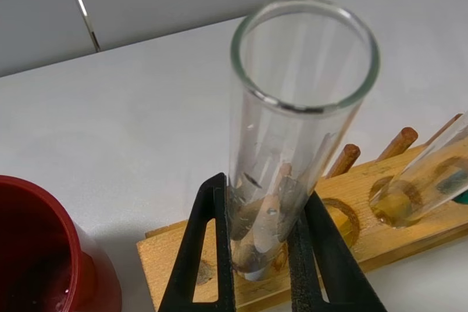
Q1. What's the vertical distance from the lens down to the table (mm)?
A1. 224 millimeters

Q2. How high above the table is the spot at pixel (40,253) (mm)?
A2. 20 millimeters

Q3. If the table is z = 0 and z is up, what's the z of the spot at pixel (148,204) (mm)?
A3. 0 millimeters

